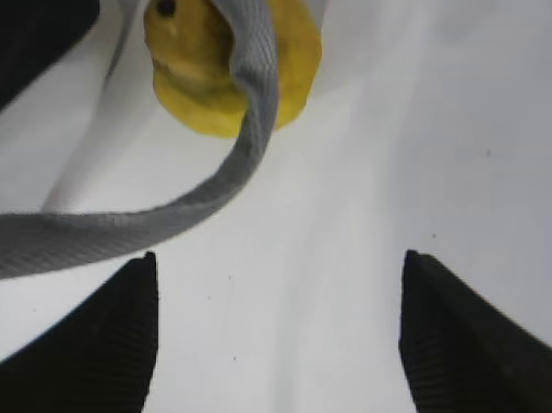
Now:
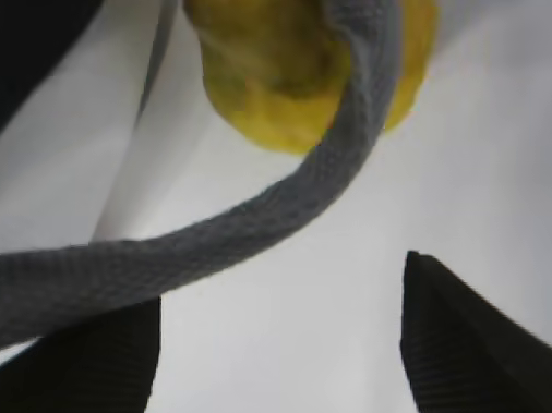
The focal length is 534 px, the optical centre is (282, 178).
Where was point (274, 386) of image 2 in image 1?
hidden
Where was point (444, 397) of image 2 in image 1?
on the gripper
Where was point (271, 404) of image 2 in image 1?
hidden
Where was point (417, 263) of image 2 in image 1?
on the gripper
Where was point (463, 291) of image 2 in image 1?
on the gripper
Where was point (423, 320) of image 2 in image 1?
on the gripper
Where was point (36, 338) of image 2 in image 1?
on the gripper
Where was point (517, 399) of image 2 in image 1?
on the gripper
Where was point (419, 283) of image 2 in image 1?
on the gripper
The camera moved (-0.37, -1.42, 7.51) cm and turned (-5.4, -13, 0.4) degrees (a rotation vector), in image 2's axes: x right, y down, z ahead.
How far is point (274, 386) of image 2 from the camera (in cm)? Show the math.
In image 1: hidden, so can't triangulate
Depth ≈ 23.9 cm
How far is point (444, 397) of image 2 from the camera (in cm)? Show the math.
In image 1: it moves with the camera, so can't triangulate
Depth ≈ 9.5 cm
